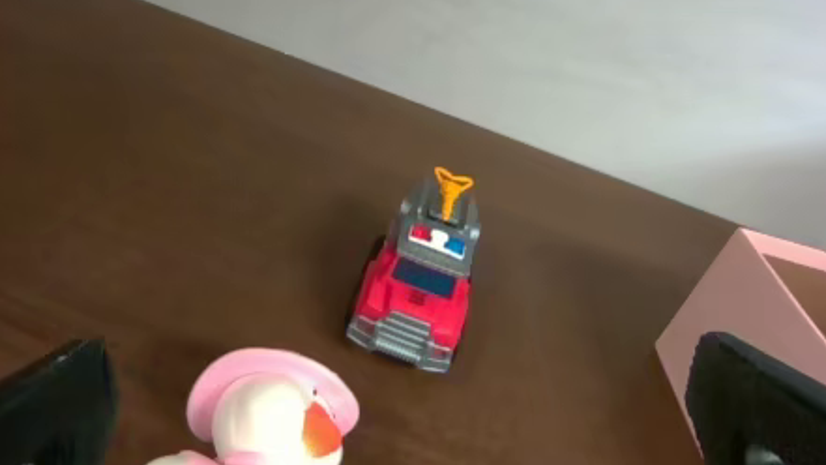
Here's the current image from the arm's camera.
Input: Quick one: fingertip distance to the toy near (407, 321), in meters? Number only.
Output: 0.218
